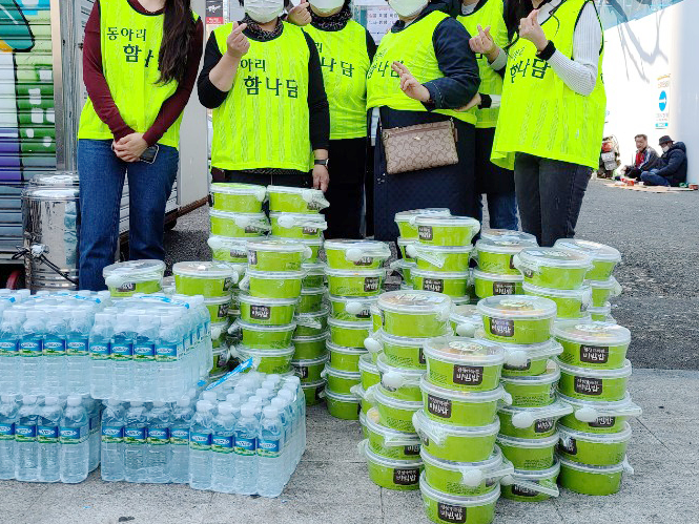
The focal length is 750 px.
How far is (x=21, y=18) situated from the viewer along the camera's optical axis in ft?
15.9

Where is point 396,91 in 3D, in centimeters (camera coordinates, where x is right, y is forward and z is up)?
(24, 371, 86)

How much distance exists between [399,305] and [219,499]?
96 cm

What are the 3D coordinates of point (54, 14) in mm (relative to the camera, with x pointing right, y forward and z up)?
(-1969, 4829, 1652)

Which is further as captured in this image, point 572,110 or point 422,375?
point 572,110

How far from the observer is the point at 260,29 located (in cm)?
379

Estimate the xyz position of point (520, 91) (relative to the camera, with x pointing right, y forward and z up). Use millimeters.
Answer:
(814, 3521, 810)

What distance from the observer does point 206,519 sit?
2543 mm

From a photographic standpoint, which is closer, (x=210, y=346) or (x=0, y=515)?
(x=0, y=515)

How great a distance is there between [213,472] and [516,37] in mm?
2534

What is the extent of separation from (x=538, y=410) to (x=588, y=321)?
52cm

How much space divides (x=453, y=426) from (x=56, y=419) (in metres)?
1.42

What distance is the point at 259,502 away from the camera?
2.68 meters

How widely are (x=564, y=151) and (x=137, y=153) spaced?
6.85ft

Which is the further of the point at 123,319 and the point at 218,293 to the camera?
the point at 218,293

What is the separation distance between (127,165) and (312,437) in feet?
5.68

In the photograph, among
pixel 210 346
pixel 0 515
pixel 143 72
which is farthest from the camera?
pixel 143 72

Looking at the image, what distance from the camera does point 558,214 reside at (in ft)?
11.6

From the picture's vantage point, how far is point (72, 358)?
274cm

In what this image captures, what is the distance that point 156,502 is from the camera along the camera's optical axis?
8.70 ft

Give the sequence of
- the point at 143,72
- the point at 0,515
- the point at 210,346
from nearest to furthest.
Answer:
the point at 0,515 → the point at 210,346 → the point at 143,72

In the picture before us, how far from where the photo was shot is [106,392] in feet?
8.95

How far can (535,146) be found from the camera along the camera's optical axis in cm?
345
